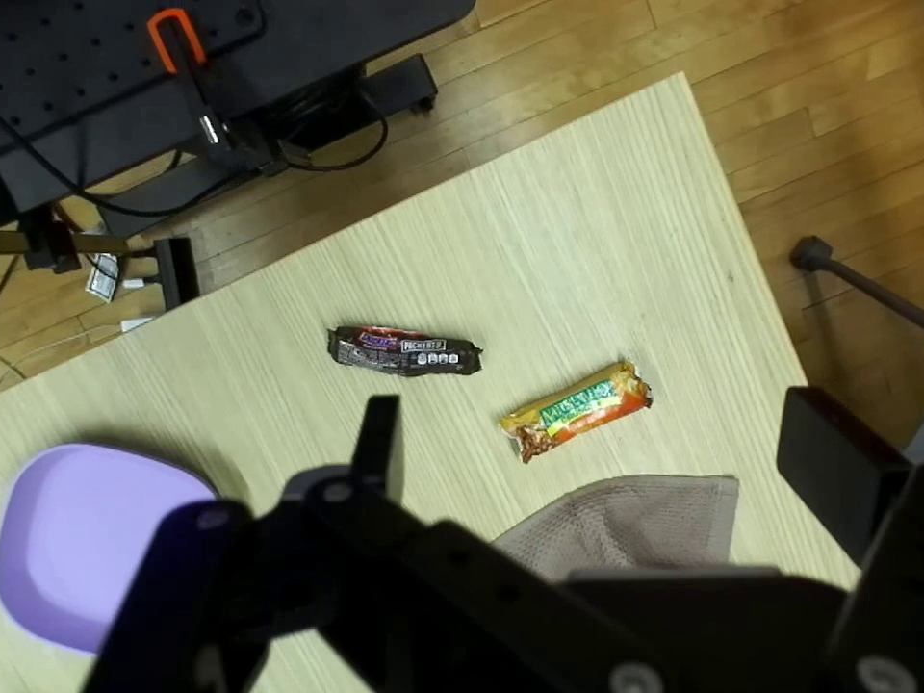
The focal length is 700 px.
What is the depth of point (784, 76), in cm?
129.6
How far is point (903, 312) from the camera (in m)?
1.042
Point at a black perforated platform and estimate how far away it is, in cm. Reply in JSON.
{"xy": [60, 68], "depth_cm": 49.1}
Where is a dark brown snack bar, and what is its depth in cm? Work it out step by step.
Location: (405, 350)
Opposite edges: (328, 341), (482, 365)
Apparent size = sqrt((482 - 328)^2 + (365 - 341)^2) = 156 px
Real size: about 12.8 cm
Distance from the camera = focal length * real size / apparent size = 700 * 12.8 / 156 = 57.4 cm
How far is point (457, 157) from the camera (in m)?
1.305
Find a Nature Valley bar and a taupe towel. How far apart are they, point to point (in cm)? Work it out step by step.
Nature Valley bar: at (578, 412), depth: about 59.2 cm
Taupe towel: at (665, 519), depth: about 63.2 cm
Difference in the image plane: about 13.1 cm
Depth difference = 63.2 - 59.2 = 4.0 cm
Distance = sqrt(difference in the image plane^2 + depth difference^2) = sqrt(13.1^2 + 4.0^2) = 13.7 cm
